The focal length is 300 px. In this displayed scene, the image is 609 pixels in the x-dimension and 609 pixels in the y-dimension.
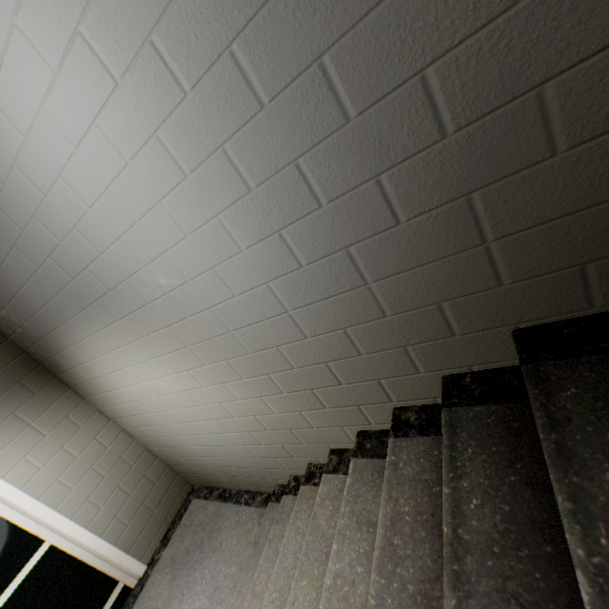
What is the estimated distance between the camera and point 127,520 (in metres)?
3.01

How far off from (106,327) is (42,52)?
147 cm

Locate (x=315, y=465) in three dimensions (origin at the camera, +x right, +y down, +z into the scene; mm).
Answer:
(78, 1154, 2178)

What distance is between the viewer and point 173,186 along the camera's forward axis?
3.84 feet

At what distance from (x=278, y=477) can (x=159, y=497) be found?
1627mm

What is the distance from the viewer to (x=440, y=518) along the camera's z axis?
3.46 feet

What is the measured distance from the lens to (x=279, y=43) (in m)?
0.80

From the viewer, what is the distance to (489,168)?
81cm

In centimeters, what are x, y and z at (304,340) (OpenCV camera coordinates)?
(0, 17, 145)

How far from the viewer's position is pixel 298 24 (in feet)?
2.49

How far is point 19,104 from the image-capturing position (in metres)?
1.17

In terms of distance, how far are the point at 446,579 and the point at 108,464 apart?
3317mm

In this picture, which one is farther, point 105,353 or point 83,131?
point 105,353

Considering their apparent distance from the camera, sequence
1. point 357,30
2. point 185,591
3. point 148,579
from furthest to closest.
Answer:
1. point 148,579
2. point 185,591
3. point 357,30

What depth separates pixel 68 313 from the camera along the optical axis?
2.07 m

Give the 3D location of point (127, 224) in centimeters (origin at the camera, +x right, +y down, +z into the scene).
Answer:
(-80, -36, 137)

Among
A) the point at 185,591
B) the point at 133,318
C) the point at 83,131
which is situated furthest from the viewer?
the point at 185,591

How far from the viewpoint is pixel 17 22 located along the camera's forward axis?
0.99m

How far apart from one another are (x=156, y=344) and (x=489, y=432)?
181cm

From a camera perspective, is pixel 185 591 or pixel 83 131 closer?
pixel 83 131

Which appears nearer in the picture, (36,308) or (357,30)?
(357,30)

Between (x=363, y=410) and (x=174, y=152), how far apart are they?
146cm

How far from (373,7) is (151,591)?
416 cm
